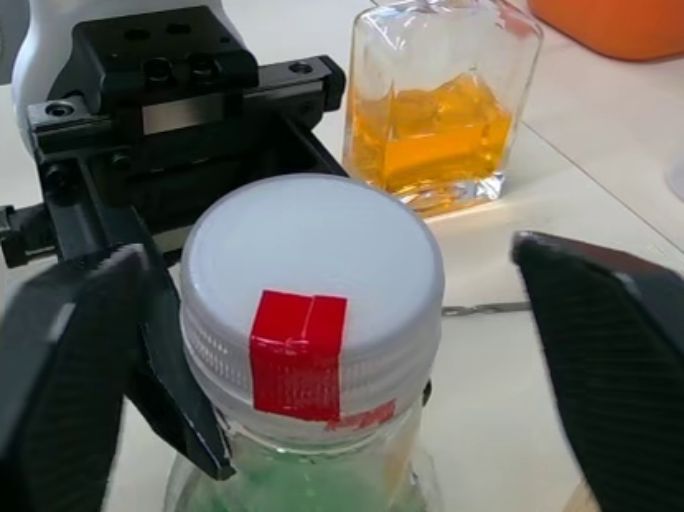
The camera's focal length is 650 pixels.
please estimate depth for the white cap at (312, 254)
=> 3.3 in
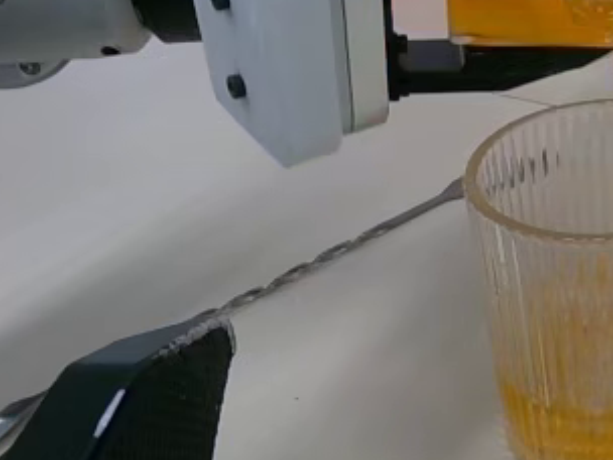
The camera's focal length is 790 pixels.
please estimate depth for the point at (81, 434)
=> 2.7 in
